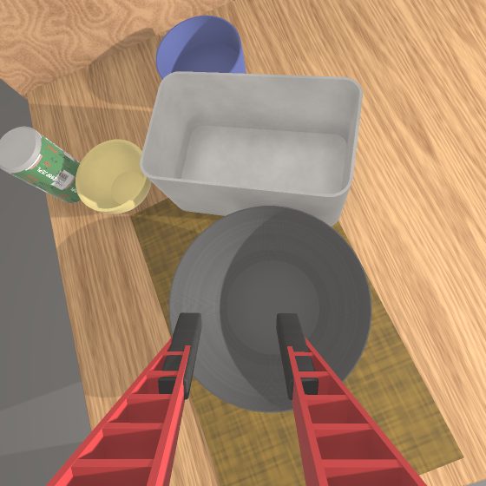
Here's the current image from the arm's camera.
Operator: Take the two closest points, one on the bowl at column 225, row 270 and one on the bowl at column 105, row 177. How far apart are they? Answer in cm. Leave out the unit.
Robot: 12.6
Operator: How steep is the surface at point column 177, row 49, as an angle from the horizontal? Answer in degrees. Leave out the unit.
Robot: 87
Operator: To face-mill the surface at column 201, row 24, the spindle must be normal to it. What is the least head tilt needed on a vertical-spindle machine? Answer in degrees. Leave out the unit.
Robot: 89
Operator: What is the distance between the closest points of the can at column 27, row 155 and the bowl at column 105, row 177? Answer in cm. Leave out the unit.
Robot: 0.8
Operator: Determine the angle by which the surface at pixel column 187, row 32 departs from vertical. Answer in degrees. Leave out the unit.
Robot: 2
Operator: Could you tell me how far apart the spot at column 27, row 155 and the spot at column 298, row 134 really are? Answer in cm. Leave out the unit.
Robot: 36.6
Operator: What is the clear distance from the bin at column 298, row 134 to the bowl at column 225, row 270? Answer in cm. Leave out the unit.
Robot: 0.6
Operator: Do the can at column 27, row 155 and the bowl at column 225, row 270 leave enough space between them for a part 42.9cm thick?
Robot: No
